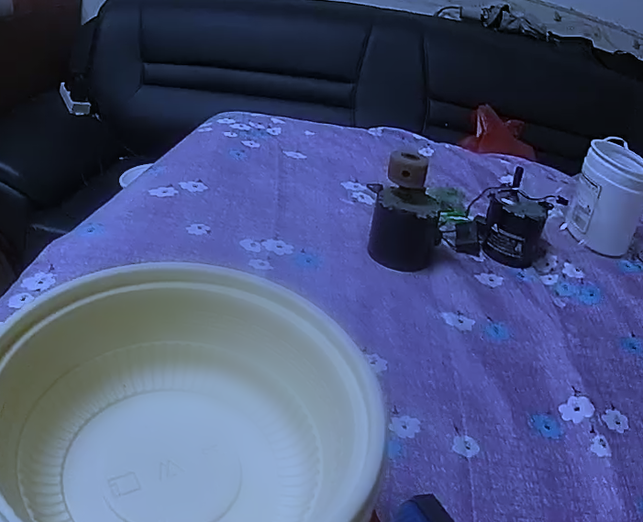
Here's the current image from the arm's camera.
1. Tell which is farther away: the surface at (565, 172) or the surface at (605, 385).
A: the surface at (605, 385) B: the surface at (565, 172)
B
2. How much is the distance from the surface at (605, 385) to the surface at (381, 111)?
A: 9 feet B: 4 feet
B
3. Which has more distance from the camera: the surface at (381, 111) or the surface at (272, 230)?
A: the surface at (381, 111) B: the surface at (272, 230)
A
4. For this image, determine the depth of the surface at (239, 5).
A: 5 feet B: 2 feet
A
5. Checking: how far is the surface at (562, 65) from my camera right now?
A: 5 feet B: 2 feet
A
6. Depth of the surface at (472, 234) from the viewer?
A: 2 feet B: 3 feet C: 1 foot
A
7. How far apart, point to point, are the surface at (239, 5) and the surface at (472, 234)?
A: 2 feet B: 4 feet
B
